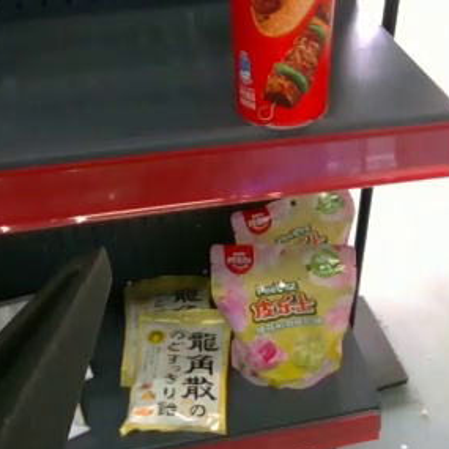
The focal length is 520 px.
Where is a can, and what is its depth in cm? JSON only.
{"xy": [284, 29], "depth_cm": 30.9}
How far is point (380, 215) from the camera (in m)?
1.76
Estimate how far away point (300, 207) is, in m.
0.59
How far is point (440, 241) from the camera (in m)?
1.68
